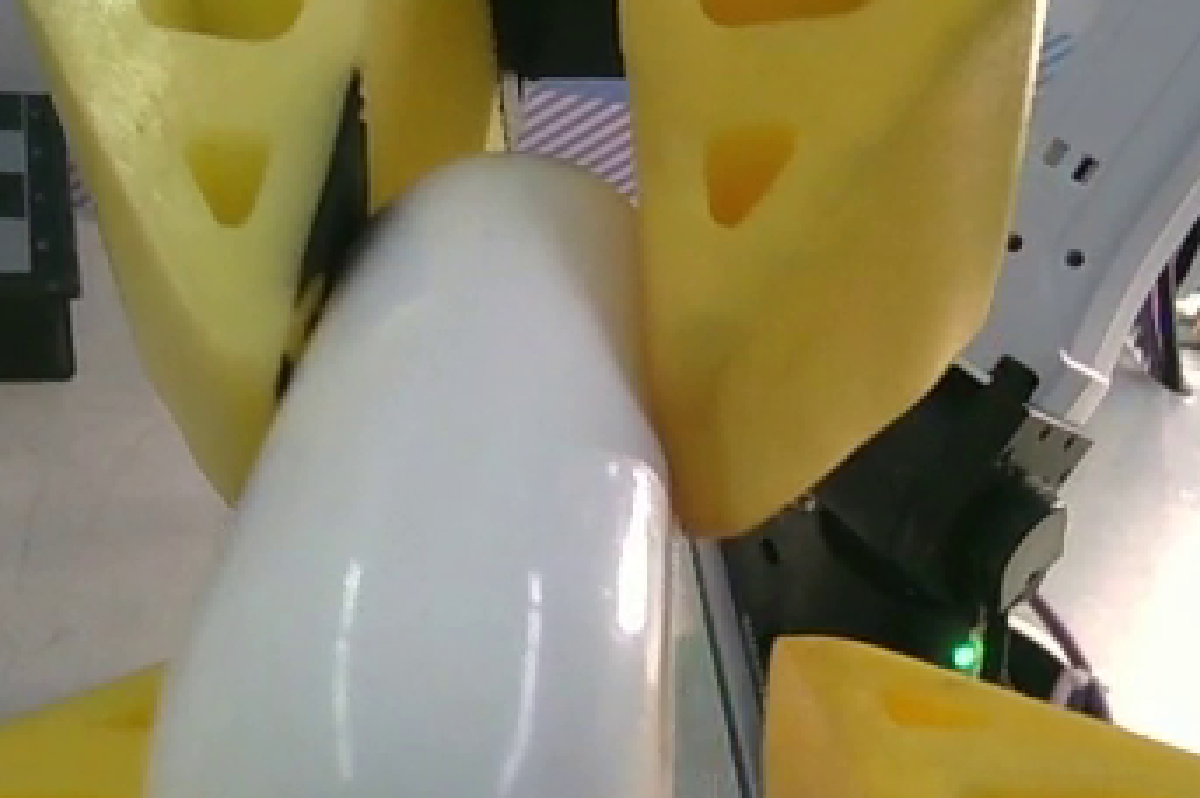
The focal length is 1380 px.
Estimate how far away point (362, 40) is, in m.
0.08
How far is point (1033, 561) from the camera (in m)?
0.42
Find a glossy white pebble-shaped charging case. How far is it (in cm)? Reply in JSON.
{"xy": [411, 761], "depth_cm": 5.6}
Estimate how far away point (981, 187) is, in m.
0.08
